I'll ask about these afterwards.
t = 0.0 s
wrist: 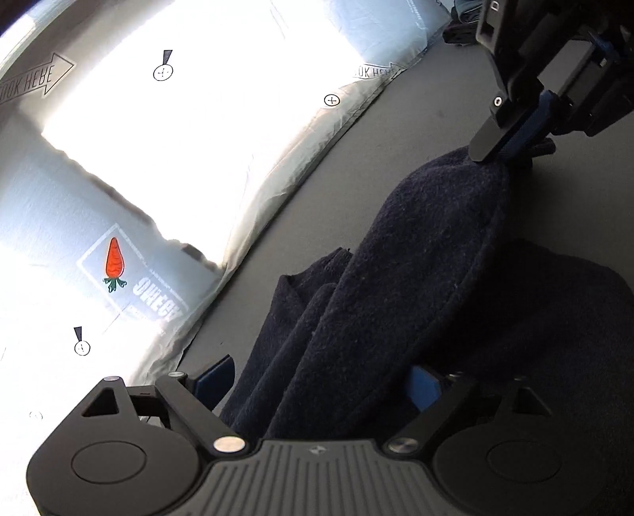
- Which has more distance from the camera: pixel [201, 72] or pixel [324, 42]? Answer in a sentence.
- Pixel [324, 42] is more distant.
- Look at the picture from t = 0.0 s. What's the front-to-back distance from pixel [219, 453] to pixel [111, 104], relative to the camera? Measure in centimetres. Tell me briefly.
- Just about 19.8 cm.
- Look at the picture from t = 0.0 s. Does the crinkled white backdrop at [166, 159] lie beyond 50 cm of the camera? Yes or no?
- no
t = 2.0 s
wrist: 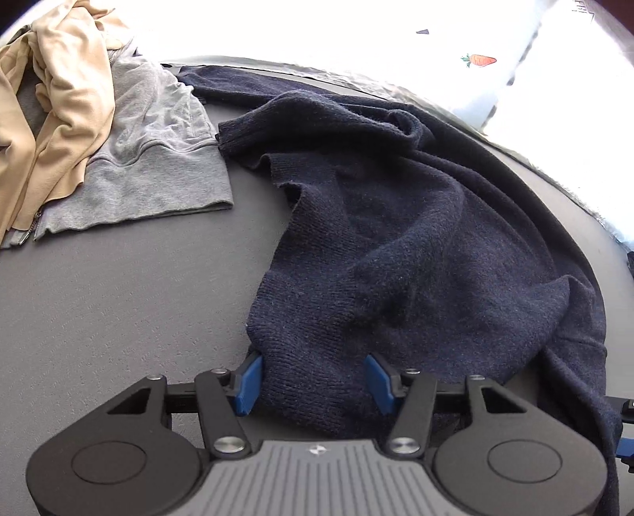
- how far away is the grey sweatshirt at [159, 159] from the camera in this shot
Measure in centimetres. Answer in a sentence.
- I'd estimate 21.8 cm.
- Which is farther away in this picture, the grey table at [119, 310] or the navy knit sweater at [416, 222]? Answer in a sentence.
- The navy knit sweater lies farther out.
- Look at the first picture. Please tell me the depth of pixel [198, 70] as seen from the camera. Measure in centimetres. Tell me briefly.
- Around 30.3 cm.
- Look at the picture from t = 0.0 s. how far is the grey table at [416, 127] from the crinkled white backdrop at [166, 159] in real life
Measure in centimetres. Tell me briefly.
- Straight line: 33.1 cm.
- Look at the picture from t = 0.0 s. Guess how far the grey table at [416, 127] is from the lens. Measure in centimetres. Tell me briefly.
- 32.8 cm.
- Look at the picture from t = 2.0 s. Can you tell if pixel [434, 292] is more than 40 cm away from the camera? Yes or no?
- no
